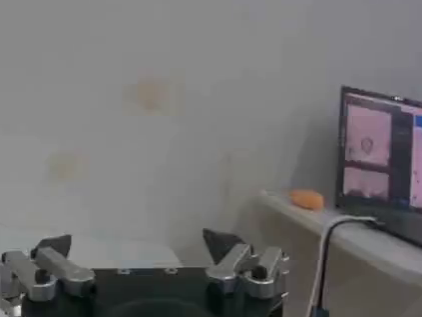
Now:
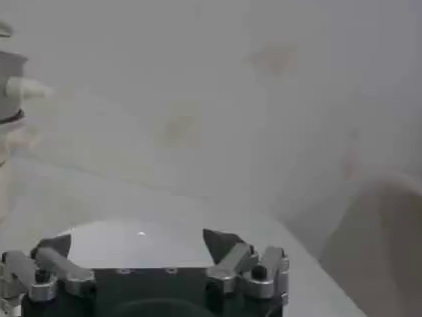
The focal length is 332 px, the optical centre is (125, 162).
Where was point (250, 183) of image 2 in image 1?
[138, 216]
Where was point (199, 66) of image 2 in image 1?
[73, 106]
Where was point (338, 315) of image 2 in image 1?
out of view
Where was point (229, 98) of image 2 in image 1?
[107, 135]
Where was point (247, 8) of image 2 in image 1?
[114, 49]
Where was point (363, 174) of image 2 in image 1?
[237, 197]
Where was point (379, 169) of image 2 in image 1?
[250, 191]
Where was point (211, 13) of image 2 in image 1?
[80, 54]
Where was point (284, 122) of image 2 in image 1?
[161, 155]
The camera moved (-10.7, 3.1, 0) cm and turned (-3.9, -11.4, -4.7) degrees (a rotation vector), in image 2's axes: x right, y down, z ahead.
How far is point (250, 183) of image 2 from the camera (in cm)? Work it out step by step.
Match in image 1: (138, 216)
Lens distortion: small
Corrected for the turn = (138, 216) rotated by (3.9, 11.4, 4.7) degrees = (201, 198)
Disparity in x = 201 - 250 = -49 px
Pixels from centre = 201 - 125 = 76 px
Depth = (focal length * move right - pixels from centre * move ahead) / disparity = (332 * (-10.7) - 76 * 0) / (-49) = (-3552.4 - 0) / (-49) = -3552.4 / (-49) = 72.5 cm
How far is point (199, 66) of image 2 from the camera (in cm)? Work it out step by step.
Match in image 1: (73, 106)
Lens distortion: small
Corrected for the turn = (73, 106) rotated by (3.9, 11.4, 4.7) degrees = (145, 82)
Disparity in x = 145 - 199 = -54 px
Pixels from centre = 145 - 125 = 20 px
Depth = (focal length * move right - pixels from centre * move ahead) / disparity = (332 * (-10.7) - 20 * 0) / (-54) = (-3552.4 - 0) / (-54) = -3552.4 / (-54) = 65.8 cm
